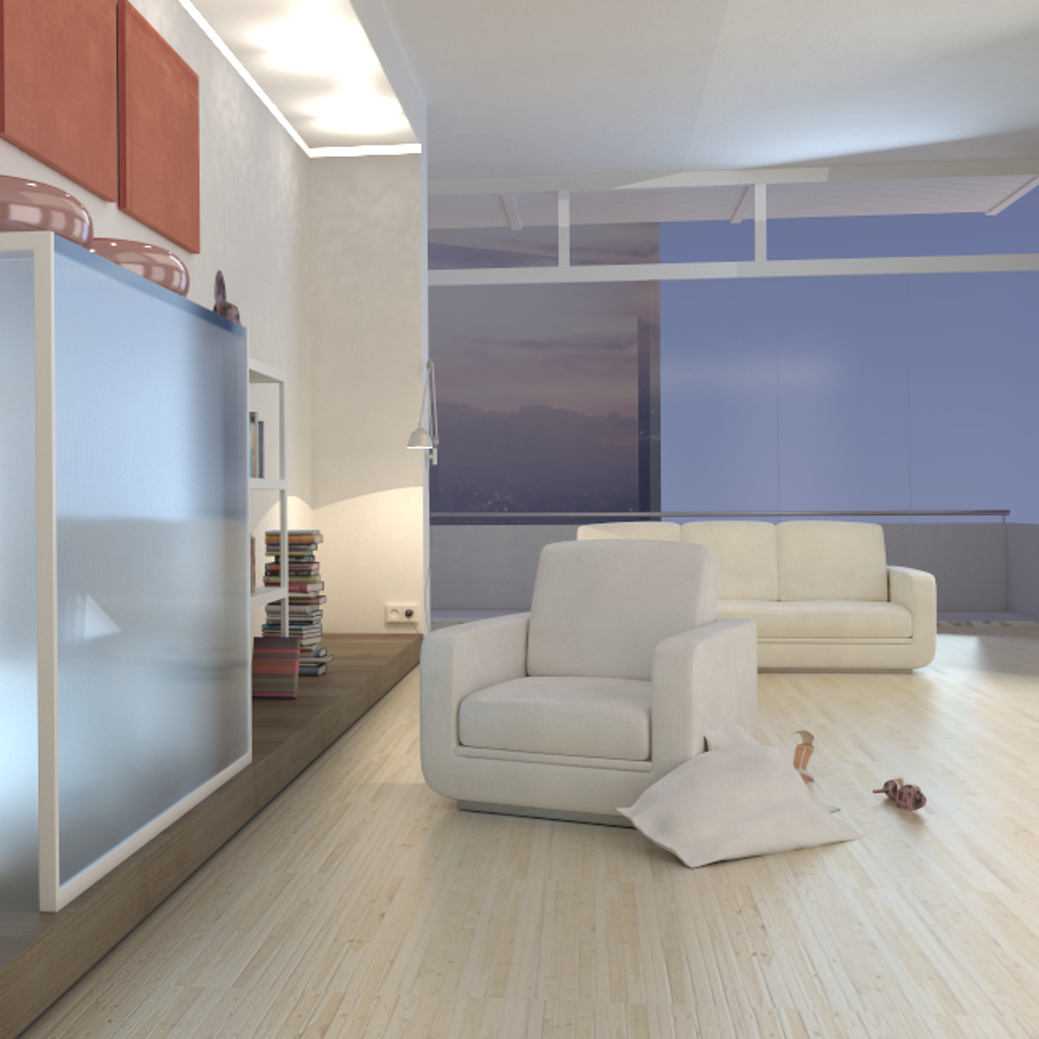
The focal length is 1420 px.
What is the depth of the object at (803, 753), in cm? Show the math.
Opposite edges: (804, 730), (804, 781)
Real size ≈ 18.5 cm
Apparent size = 781 - 730 = 51 px
Depth = focal length * real size / apparent size = 1420 * 18.5 / 51 = 515.1 cm
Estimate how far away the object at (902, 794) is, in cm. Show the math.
Opposite edges: (874, 788), (919, 809)
Real size ≈ 16.2 cm
Apparent size = sqrt((919 - 874)^2 + (809 - 788)^2) = 50 px
Depth = focal length * real size / apparent size = 1420 * 16.2 / 50 = 460.1 cm
